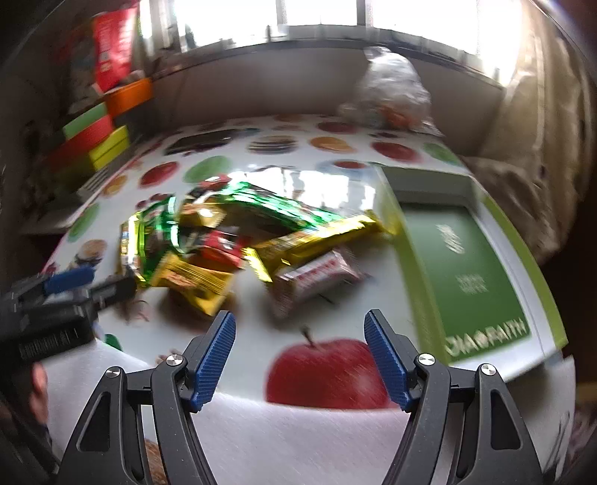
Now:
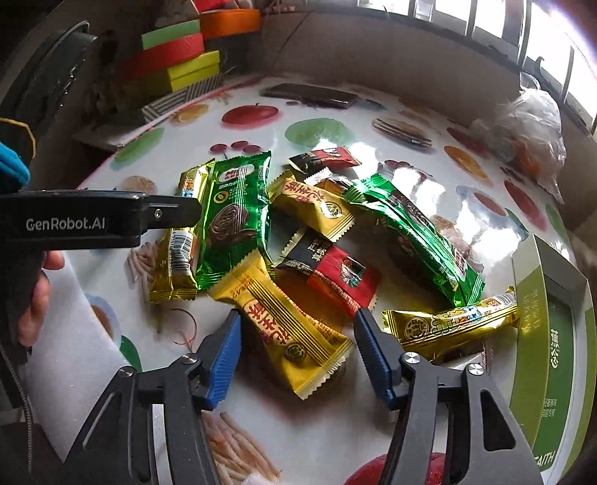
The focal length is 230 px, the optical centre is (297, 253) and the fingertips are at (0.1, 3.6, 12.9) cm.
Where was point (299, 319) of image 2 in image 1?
[198, 271]
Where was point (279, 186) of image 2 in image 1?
[180, 211]
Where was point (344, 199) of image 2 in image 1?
[217, 202]
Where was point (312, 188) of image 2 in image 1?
[198, 204]
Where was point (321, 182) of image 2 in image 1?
[205, 199]
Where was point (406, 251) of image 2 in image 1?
[262, 216]
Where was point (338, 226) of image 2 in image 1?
[215, 218]
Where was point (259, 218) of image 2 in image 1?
[170, 233]
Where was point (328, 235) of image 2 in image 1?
[209, 226]
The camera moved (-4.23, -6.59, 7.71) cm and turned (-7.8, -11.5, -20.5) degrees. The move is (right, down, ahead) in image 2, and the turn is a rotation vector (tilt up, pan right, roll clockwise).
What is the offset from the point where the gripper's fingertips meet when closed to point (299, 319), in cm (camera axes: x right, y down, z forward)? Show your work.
Same point in image 1: (198, 271)
Lens distortion: small
Without the rotation = (198, 271) rotated by (7.8, 11.5, 20.5) degrees = (253, 214)
Disparity in y = 214 − 319 = -105 px
Pixels from centre = 214 − 253 = -39 px
Depth = (focal length × move down − pixels from centre × move ahead) ÷ disparity = (230 × (-6.59) − (-39) × 7.71) ÷ (-105) = (-1515.7 − (-300.69)) ÷ (-105) = -1215.01 ÷ (-105) = 11.6 cm
Right of the camera = (x − centre x) × depth ÷ focal length = (299 − 297) × 11.6 ÷ 230 = 0.1 cm
Down from the camera = (y − centre y) × depth ÷ focal length = (319 − 253) × 11.6 ÷ 230 = 3.3 cm
Offset = (right, down, depth) − fingertips = (0.1, 3.3, 11.6) − (0.1, 3.6, 12.9) = (0.0, -0.3, -1.3) cm
If I closed now, would that point be between the fingertips? yes
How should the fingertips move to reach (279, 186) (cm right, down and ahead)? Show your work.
Same point in image 1: (180, 211)
Lens distortion: too large to triangulate
Depth ≈ 17.2 cm
Right of the camera ≈ -1.4 cm
Down from the camera ≈ -5.2 cm
Offset = (right, down, depth) − fingertips = (-1.4, -5.2, 17.2) − (0.1, 3.6, 12.9) = (-1.5, -8.8, 4.3) cm
If I closed now, would that point be between the fingertips? no
